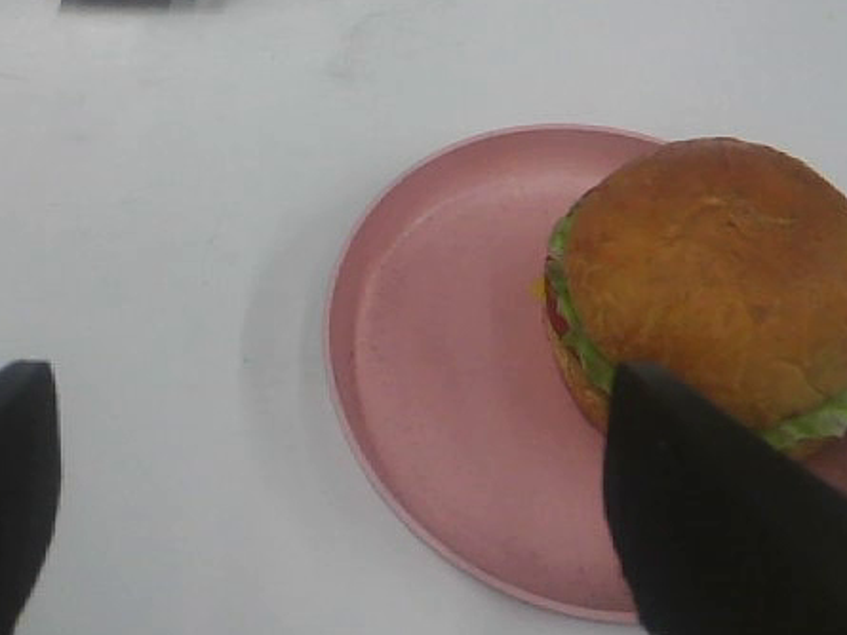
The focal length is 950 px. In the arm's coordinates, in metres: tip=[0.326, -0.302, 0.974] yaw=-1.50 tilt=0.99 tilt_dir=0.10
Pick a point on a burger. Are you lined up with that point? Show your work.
Burger: pixel (720, 291)
Going straight down, the gripper lands: below the picture
Gap right in the picture ~ 0.117 m
Gap up in the picture ~ 0.098 m
Picture right, in the arm's axes = (cos(yaw), sin(yaw)) = (cos(-1.50), sin(-1.50)) = (0.071, -0.997)
Picture up, in the arm's axes = (-sin(yaw), cos(yaw)) = (0.997, 0.071)
Move = gap right * picture right + gap up * picture up = 0.117 * (0.071, -0.997) + 0.098 * (0.997, 0.071) = (0.106, -0.110) m
Target = tip + move = (0.326, -0.302) + (0.106, -0.110) = (0.432, -0.412) m
Length of the move = sqrt(0.106**2 + (-0.110)**2) = 0.153 m
Lined up (within 0.02 m)? 0.153 >= 0.02, so no
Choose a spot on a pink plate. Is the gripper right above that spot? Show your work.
Pink plate: pixel (440, 369)
Going straight down, the gripper lands: below the picture
Gap right in the picture ~ 0.039 m
Gap up in the picture ~ 0.119 m
Picture right, in the arm's axes = (cos(yaw), sin(yaw)) = (cos(-1.50), sin(-1.50)) = (0.071, -0.997)
Picture up, in the arm's axes = (-sin(yaw), cos(yaw)) = (0.997, 0.071)
Move = gap right * picture right + gap up * picture up = 0.039 * (0.071, -0.997) + 0.119 * (0.997, 0.071) = (0.121, -0.030) m
Target = tip + move = (0.326, -0.302) + (0.121, -0.030) = (0.447, -0.332) m
Length of the move = sqrt(0.121**2 + (-0.030)**2) = 0.125 m
Lined up (within 0.02 m)? 0.125 >= 0.02, so no
